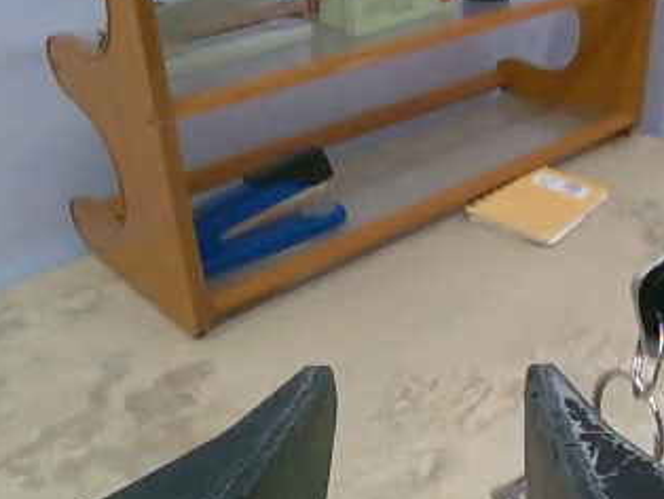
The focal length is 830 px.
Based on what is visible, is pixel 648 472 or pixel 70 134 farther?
pixel 70 134

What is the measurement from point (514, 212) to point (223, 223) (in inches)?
9.02

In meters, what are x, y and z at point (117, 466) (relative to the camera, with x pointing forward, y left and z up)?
(0.467, 0.113, -0.117)

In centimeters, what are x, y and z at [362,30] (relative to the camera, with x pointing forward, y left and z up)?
(59.9, -2.3, 15.8)

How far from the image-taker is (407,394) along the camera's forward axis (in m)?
0.494

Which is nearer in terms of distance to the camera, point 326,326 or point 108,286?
point 326,326

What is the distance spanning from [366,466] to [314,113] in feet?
1.362

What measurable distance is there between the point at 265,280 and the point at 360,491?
0.614ft

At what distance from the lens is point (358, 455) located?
1.492 feet

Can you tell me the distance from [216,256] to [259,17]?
170 mm

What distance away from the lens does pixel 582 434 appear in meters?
0.108

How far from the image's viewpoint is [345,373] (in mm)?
516

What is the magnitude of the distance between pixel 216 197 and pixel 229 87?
129 millimetres

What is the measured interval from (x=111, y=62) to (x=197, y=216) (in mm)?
142

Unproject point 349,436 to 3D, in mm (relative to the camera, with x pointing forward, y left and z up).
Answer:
(469, -11, -105)

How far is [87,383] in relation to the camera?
1.746 ft

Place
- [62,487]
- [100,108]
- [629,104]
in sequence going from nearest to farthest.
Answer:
[62,487] < [100,108] < [629,104]

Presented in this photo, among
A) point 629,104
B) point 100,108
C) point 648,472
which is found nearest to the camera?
point 648,472

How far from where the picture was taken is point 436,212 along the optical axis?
0.658m

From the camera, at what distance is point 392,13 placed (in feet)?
2.011

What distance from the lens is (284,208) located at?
2.084 feet

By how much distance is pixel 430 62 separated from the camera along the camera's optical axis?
844 mm
